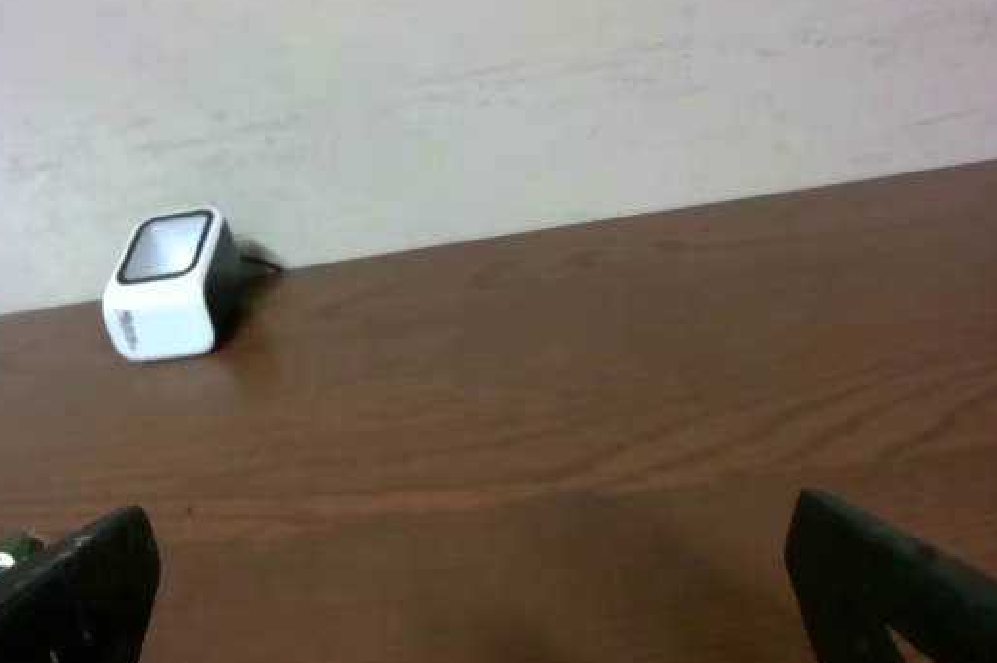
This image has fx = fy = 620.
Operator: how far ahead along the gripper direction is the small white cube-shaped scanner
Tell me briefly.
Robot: 36.8 cm from the fingertips.
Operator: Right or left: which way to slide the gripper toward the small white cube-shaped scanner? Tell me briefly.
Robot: Easy: left.
